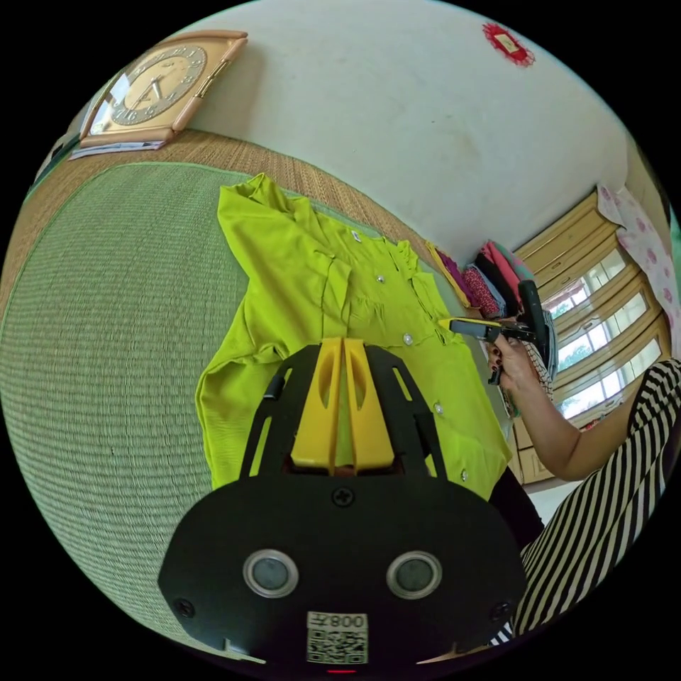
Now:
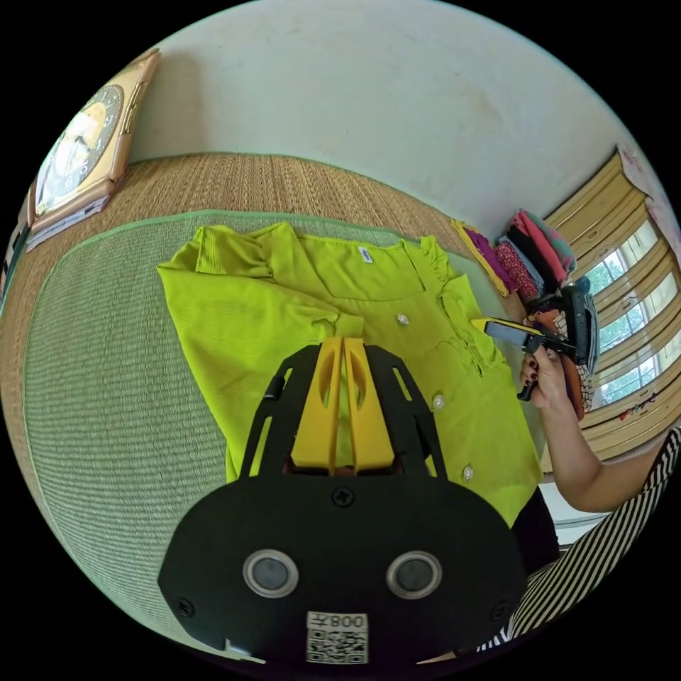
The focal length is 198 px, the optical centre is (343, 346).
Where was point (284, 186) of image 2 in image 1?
[302, 181]
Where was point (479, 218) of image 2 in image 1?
[450, 244]
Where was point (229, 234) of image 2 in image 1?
[275, 186]
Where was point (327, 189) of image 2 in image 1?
[332, 192]
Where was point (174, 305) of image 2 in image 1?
[226, 212]
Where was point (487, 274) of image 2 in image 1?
[453, 288]
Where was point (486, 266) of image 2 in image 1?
[453, 282]
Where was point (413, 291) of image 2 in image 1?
[389, 268]
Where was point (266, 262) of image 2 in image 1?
[292, 213]
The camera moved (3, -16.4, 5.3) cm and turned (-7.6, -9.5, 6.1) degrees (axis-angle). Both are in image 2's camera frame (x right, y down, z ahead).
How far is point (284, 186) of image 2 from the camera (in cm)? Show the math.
In image 1: (302, 181)
Lens distortion: too large to triangulate
Estimated depth ≈ 33.8 cm
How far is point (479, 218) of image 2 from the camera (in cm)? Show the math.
In image 1: (450, 244)
Lens distortion: too large to triangulate
Estimated depth ≈ 81.8 cm
